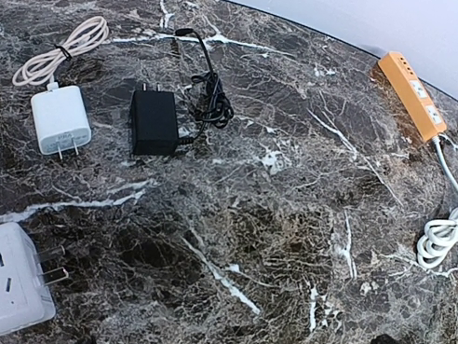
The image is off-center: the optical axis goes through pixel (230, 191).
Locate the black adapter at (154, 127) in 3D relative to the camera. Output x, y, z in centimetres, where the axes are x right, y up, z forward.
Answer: (-5.8, 5.0, 23.9)
